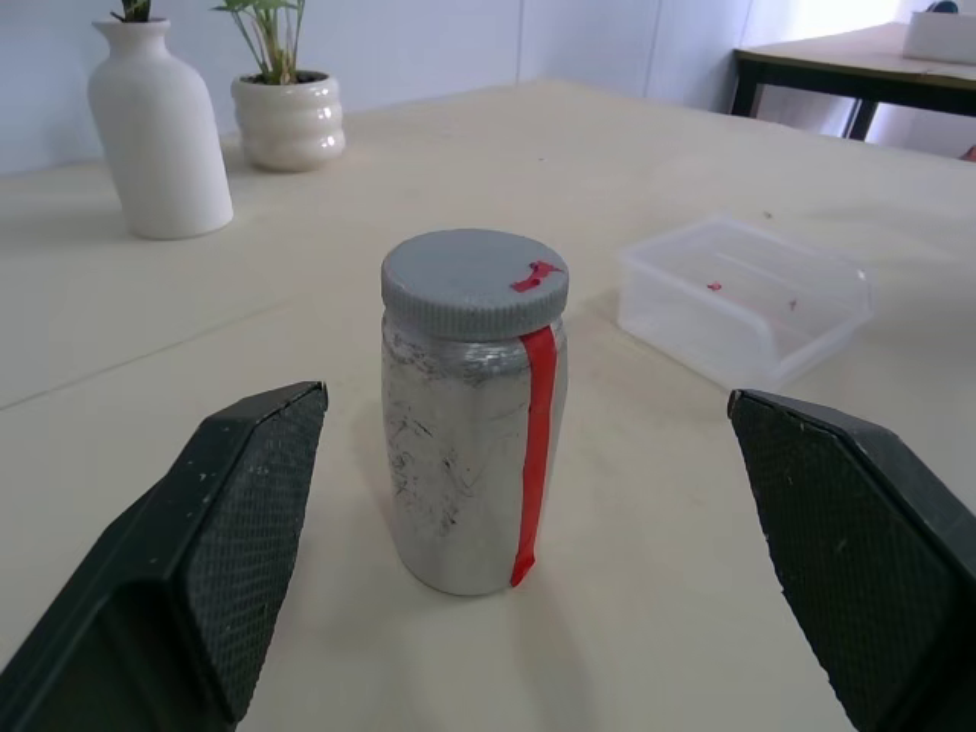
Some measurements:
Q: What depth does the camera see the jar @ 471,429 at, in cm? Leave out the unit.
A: 15.5
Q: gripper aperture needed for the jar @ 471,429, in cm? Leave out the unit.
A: 5.0
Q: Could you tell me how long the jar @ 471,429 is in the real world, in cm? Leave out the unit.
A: 11.4
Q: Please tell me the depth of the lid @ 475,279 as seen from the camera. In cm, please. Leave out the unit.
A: 14.9
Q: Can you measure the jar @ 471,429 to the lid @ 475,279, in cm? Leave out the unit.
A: 3.8
